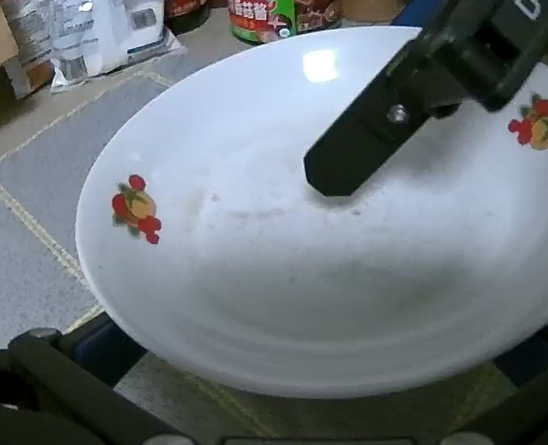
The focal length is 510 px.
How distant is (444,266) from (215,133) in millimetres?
107

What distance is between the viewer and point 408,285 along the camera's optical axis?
153 mm

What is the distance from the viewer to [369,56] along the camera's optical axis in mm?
214

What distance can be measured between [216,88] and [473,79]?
13.9 centimetres

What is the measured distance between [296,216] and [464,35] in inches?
4.00

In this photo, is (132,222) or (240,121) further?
(240,121)

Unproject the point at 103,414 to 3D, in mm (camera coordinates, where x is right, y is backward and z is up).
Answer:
(-26, -71, -30)

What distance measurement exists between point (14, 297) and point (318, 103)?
17.5cm

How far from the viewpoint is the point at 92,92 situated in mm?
361

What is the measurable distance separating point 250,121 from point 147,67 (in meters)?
0.203

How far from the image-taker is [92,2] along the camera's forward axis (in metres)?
0.340

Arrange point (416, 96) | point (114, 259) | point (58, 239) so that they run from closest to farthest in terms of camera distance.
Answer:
point (416, 96)
point (114, 259)
point (58, 239)

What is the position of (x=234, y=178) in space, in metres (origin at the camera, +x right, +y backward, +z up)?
(-0.015, -0.197, 0.017)

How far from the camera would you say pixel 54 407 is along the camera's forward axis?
79 millimetres

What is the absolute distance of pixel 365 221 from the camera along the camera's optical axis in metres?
0.173

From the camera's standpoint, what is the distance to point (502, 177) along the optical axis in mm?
162

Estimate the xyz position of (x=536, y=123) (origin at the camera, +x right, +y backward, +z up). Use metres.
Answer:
(0.090, -0.156, 0.033)

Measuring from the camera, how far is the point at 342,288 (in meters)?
0.157

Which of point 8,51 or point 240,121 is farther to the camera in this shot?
point 8,51

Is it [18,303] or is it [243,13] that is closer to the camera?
[18,303]

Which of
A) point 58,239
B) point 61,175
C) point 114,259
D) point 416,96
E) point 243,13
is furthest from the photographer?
point 243,13

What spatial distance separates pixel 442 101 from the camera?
0.370ft
